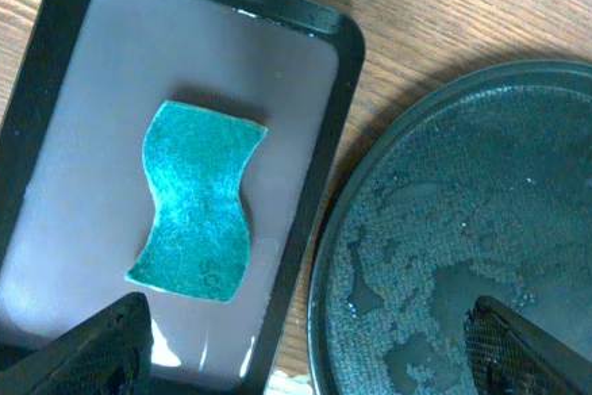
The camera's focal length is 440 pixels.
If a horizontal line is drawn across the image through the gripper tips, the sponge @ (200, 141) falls above it.
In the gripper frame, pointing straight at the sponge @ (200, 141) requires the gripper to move down.
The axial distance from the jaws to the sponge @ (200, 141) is 17.6 centimetres.
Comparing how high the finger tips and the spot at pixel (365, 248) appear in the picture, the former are lower.
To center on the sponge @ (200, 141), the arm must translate left.
